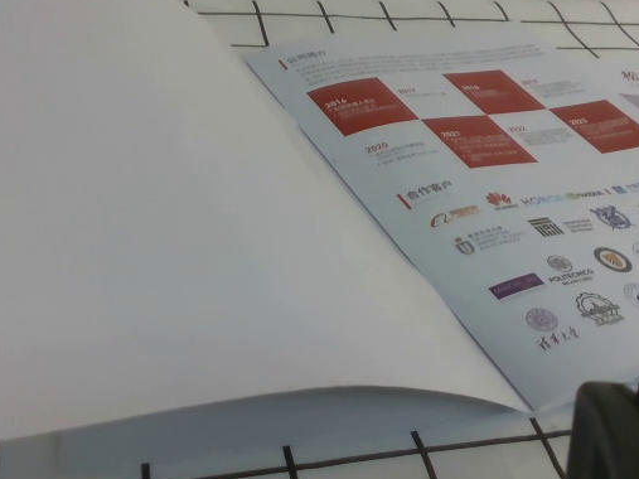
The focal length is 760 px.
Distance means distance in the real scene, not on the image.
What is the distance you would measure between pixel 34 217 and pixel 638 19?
0.50 meters

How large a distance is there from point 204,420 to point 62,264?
0.10 m

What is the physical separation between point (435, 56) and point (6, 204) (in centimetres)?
27.8

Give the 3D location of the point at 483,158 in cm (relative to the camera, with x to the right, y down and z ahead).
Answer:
(8.6, -4.3, 39.7)

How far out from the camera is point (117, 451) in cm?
25.6

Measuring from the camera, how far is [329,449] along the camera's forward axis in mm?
268

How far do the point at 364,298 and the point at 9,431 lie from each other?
141 millimetres

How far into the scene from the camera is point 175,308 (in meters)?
0.30

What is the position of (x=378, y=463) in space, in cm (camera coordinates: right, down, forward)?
(2.1, 7.8, 26.5)

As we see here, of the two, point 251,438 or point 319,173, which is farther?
point 319,173

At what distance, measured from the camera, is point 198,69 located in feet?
1.48

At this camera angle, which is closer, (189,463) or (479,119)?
(189,463)

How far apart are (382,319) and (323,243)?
0.162 ft

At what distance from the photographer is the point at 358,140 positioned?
15.67 inches

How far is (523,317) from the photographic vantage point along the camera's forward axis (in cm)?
30.6

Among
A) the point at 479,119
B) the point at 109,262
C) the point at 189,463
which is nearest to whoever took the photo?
the point at 189,463

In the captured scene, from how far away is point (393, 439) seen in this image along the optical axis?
27.5 cm

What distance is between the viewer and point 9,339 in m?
0.29

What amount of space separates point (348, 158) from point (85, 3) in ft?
0.75

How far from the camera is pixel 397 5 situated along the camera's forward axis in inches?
22.62

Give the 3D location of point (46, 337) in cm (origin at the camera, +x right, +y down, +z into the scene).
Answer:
(-10.3, 3.7, 29.1)

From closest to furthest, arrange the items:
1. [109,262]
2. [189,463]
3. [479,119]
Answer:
[189,463] → [109,262] → [479,119]

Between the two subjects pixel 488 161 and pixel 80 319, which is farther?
pixel 488 161
